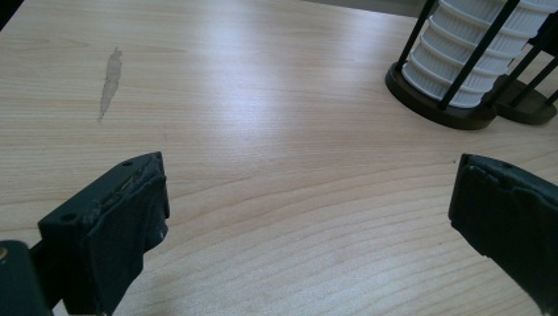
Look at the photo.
- If I'm looking through this camera, how far away is the point at [463, 57]? Answer in a sentence.
- The point at [463, 57] sits about 22.9cm away.
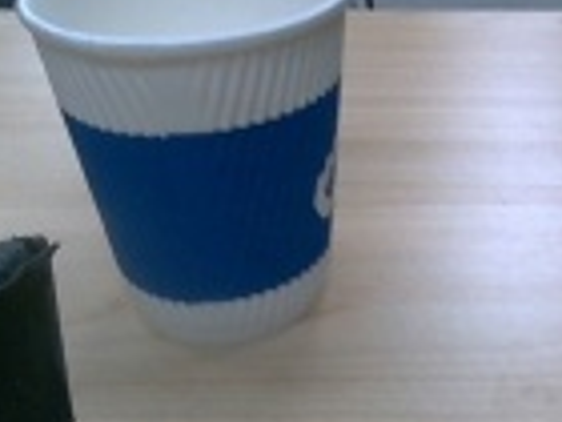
- If I'm looking through this camera, how far away is the point at [423, 22]? Answer in a sentence.
- The point at [423, 22] sits about 44.4cm away.
